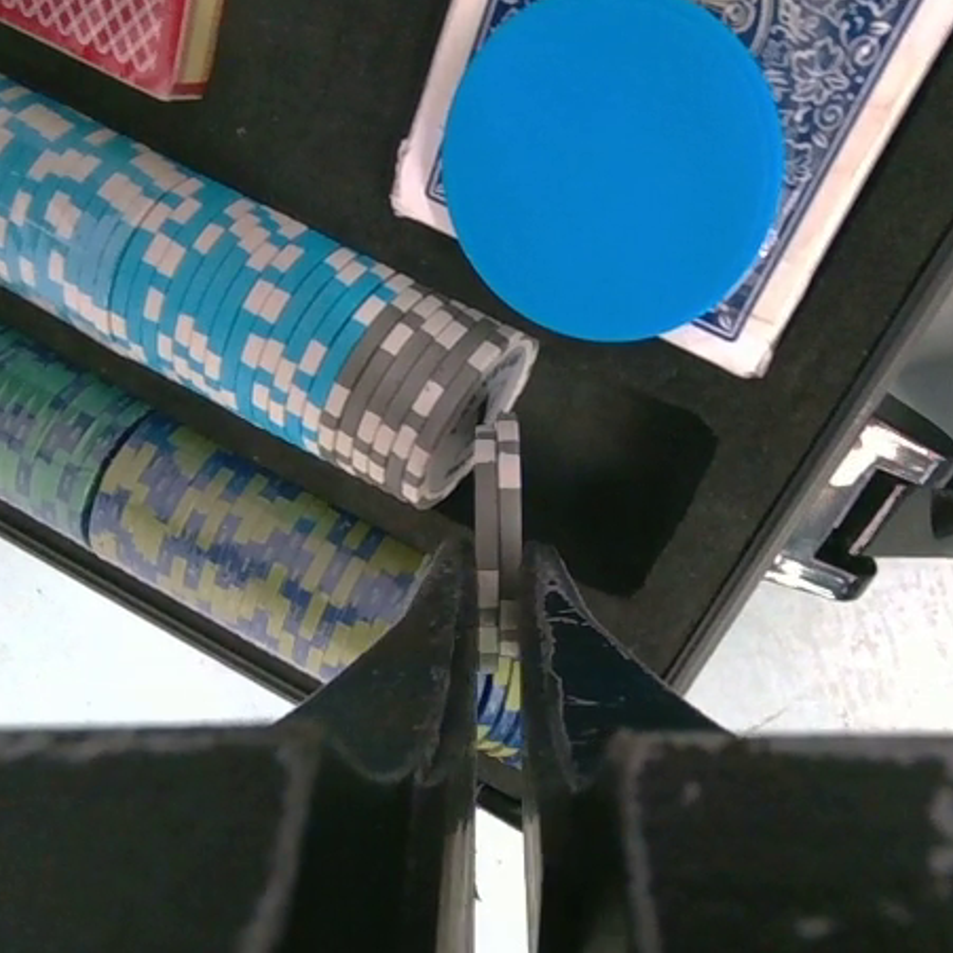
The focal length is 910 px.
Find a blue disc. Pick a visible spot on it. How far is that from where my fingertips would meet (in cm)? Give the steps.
Where the fingertips would meet: at (502, 559), depth ≈ 14.9 cm
Blue disc: at (615, 119), depth ≈ 12.7 cm
Forward = object depth − fingertip depth = 12.7 − 14.9 = -2.2 cm
Right of the fingertips ≈ 1.6 cm
Down from the fingertips ≈ -6.4 cm
Total distance = √(forward² + right² + down²) = √((-2.2)² + 1.6² + (-6.4)²) = 7.0 cm
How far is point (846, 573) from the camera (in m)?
0.163
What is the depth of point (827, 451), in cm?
14.8
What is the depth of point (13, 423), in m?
0.188
